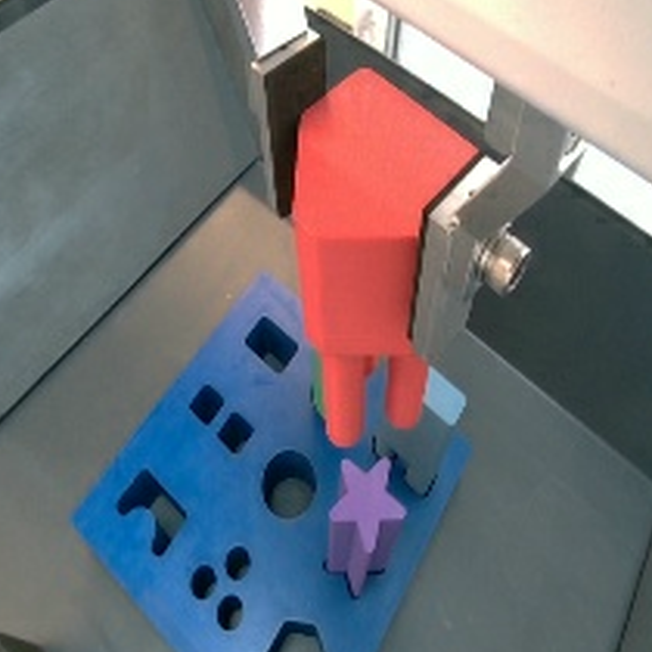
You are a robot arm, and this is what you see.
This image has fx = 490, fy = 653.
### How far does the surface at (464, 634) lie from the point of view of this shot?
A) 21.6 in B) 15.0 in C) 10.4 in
B

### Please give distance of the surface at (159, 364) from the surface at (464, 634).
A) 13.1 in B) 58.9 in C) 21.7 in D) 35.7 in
A

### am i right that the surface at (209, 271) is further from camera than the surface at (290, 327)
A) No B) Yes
B

